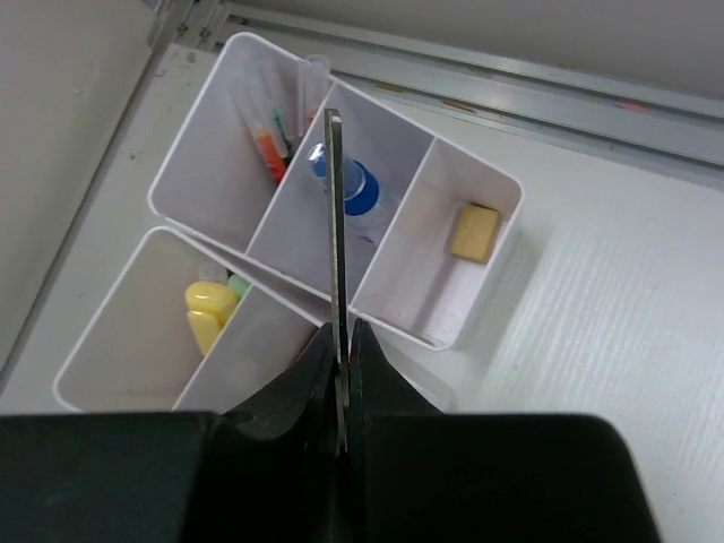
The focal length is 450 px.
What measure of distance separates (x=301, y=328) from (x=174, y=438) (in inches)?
9.11

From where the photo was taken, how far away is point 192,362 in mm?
264

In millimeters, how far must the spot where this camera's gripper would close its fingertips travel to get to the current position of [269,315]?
87

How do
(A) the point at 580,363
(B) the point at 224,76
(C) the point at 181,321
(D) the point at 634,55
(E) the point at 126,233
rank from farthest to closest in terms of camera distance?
(E) the point at 126,233
(D) the point at 634,55
(A) the point at 580,363
(C) the point at 181,321
(B) the point at 224,76

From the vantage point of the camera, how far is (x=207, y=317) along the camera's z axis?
0.201m

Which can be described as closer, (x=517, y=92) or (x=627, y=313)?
(x=627, y=313)

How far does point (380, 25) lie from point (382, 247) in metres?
0.256

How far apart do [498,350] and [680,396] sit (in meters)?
0.098

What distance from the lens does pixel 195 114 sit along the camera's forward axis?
206mm

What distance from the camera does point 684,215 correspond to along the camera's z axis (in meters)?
0.256

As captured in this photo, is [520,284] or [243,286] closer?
[243,286]

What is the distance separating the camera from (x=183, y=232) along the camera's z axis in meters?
0.207

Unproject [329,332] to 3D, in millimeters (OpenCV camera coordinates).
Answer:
(-10, 17, 131)

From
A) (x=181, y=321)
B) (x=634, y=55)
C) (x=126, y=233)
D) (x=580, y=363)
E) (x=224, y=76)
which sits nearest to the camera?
(x=224, y=76)

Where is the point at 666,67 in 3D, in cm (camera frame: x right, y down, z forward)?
(19.5, -13.4, 28.5)

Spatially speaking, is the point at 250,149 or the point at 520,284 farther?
the point at 520,284

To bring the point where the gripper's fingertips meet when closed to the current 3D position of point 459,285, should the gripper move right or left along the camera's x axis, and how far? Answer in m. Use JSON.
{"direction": "right", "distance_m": 0.066}

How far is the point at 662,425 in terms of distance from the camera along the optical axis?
0.241 metres

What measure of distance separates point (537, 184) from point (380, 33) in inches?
7.38

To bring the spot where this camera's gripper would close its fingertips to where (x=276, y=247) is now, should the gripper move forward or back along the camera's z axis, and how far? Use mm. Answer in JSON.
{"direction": "forward", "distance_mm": 72}

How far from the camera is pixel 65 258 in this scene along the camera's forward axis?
41.5 centimetres

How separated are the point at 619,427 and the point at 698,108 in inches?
8.07

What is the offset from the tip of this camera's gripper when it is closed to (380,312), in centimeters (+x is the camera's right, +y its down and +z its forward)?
(1.4, 0.2, 10.0)

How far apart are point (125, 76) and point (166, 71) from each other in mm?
49

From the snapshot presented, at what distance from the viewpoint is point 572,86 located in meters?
0.306

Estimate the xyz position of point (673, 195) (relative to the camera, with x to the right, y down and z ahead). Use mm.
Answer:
(182, -47, 260)

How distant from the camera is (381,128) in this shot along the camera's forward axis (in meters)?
0.228
